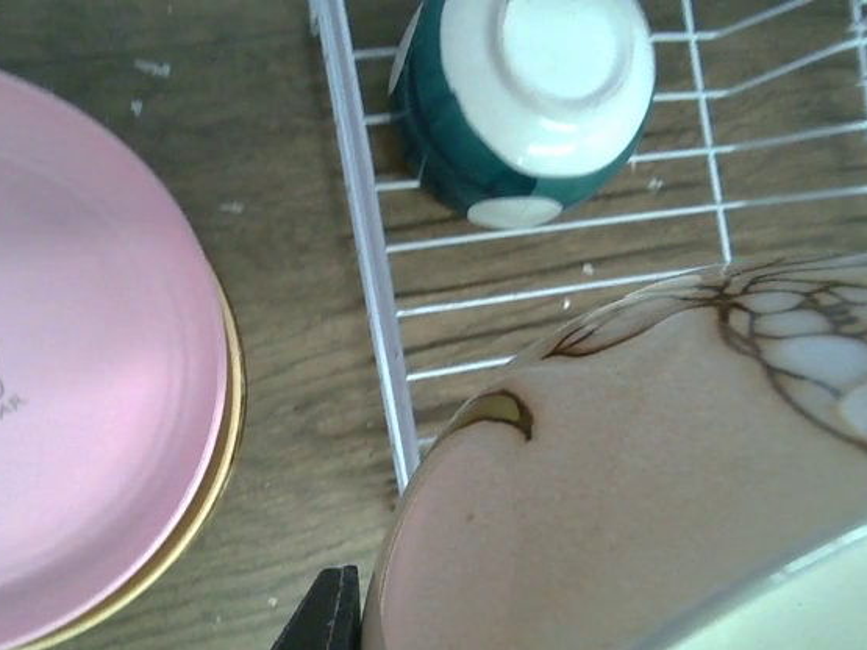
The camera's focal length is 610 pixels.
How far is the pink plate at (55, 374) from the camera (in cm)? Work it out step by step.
Actual size ≈ 18.0 cm
Edge pixels: (53, 97), (53, 628)
Apparent size = 628 - 97 = 531 px
Depth = focal length · actual size / apparent size = 610 · 18.0 / 531 = 20.7 cm
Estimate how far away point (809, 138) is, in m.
0.359
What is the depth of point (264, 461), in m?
0.279
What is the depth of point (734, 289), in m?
0.080
